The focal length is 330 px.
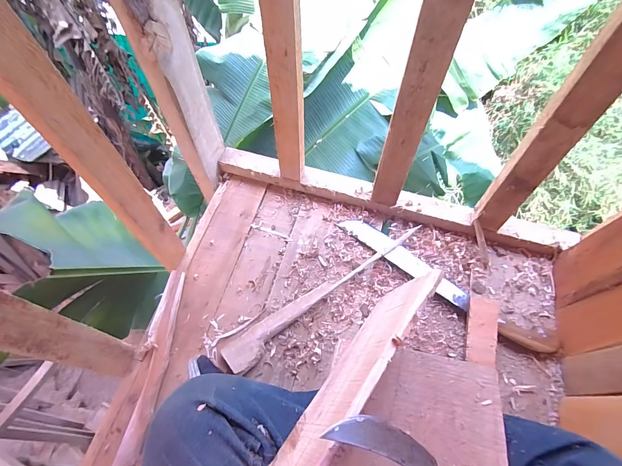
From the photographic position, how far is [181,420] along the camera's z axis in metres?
0.34

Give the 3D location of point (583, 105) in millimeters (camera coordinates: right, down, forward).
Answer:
(339, -159, 413)

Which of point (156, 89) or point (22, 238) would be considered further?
point (22, 238)

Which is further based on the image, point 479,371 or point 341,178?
point 341,178

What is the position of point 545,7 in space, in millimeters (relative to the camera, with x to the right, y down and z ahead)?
(1508, -1451, 2134)

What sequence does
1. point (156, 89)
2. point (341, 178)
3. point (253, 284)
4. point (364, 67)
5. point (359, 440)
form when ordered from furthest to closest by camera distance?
point (364, 67), point (341, 178), point (253, 284), point (156, 89), point (359, 440)

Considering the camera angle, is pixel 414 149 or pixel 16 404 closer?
pixel 414 149

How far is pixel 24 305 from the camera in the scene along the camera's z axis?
363mm

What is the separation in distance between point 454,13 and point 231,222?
0.52 meters

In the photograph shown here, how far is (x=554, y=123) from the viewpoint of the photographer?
0.44m

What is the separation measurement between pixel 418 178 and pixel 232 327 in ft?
5.15

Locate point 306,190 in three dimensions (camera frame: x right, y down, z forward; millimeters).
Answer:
(-10, -92, 713)

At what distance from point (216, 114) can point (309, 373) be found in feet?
3.99

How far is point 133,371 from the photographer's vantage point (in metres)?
0.56

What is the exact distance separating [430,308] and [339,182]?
309 mm

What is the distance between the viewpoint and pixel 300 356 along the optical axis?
0.58 metres

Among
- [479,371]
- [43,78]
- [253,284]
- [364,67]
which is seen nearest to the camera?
[43,78]

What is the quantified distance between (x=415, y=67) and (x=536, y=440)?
18.10 inches

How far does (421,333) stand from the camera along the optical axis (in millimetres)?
596

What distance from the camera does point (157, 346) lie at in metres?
0.57

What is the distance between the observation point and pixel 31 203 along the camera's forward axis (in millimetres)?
772

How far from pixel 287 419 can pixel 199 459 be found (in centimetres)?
9.7

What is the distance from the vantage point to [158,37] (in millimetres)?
465
